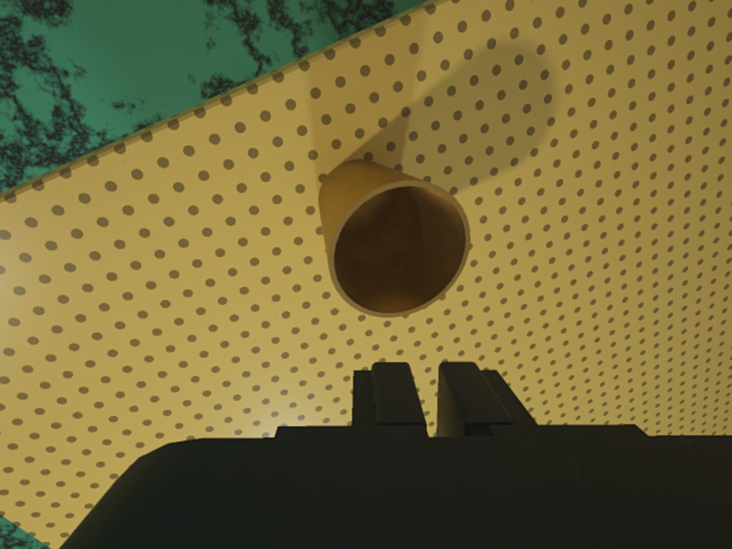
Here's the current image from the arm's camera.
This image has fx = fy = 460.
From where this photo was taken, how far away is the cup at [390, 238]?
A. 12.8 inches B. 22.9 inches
A
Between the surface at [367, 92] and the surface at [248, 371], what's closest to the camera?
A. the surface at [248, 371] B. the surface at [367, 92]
B
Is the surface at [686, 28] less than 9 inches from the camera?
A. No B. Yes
A
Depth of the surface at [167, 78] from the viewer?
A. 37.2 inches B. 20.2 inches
A
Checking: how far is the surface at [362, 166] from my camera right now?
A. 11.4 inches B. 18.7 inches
A
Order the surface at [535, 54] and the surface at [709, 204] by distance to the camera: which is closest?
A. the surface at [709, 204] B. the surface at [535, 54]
B
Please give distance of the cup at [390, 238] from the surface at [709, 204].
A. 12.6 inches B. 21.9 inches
A
